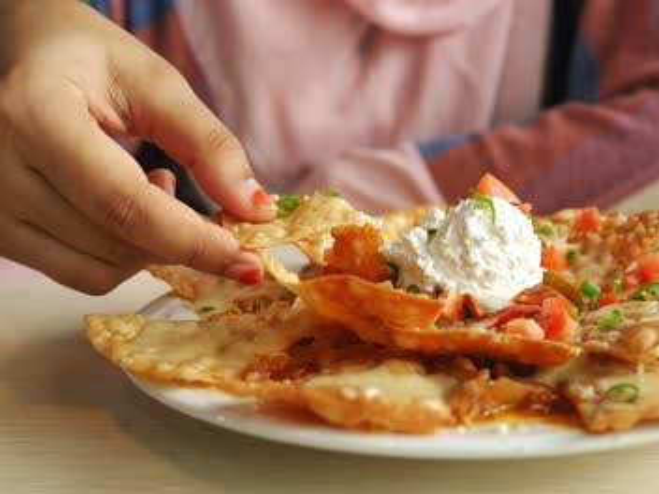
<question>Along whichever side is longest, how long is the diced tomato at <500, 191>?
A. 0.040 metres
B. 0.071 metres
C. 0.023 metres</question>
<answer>C</answer>
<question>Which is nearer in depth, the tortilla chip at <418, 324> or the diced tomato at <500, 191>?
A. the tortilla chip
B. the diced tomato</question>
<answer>A</answer>
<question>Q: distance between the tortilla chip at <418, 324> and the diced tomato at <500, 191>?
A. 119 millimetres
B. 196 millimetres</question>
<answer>A</answer>
